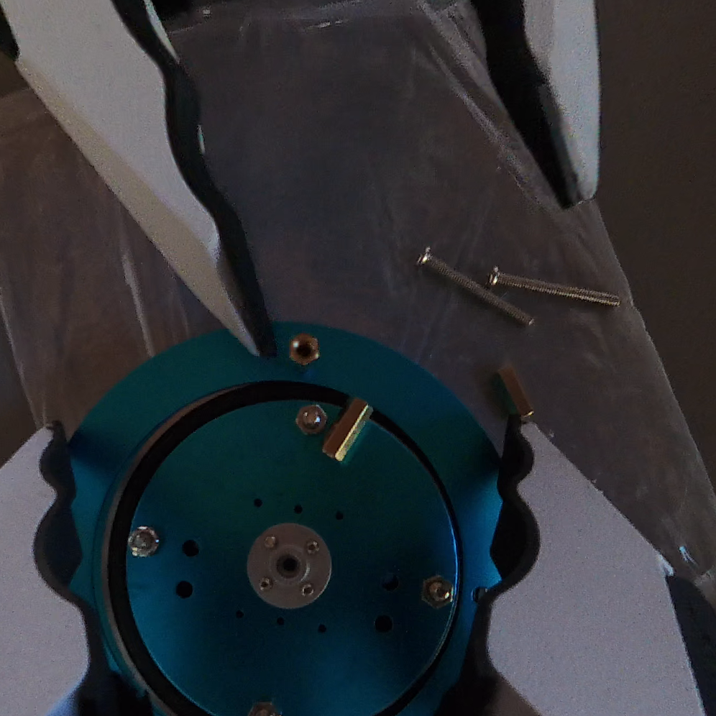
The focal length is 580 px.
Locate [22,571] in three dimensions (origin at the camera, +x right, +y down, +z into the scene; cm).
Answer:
(-5.0, 3.2, 7.6)

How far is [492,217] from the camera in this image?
0.185 metres

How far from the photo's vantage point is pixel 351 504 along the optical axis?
13.5cm

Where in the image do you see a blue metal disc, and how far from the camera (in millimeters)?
(277, 661), 124 millimeters

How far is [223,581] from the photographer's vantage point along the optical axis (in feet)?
0.421

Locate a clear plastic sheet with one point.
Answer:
(351,138)

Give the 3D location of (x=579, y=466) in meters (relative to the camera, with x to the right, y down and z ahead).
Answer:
(0.061, 0.033, 0.167)

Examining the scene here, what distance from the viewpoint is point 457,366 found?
0.566 feet

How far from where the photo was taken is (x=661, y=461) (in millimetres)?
169

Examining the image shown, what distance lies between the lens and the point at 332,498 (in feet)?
0.445

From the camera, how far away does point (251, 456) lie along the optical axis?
0.137 metres

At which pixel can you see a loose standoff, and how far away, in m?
[512, 392], 0.167 m

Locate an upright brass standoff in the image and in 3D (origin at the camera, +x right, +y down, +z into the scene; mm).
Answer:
[303, 351], at (-15, 1, 144)

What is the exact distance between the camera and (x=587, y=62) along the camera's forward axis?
111 millimetres
